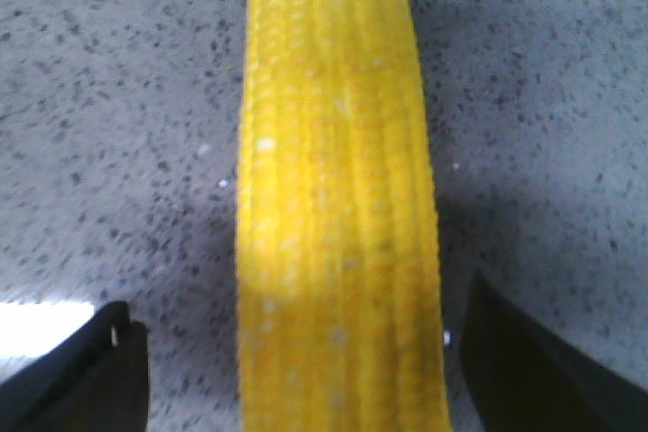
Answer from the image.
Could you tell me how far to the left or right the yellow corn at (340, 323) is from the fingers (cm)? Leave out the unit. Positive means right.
+0.8
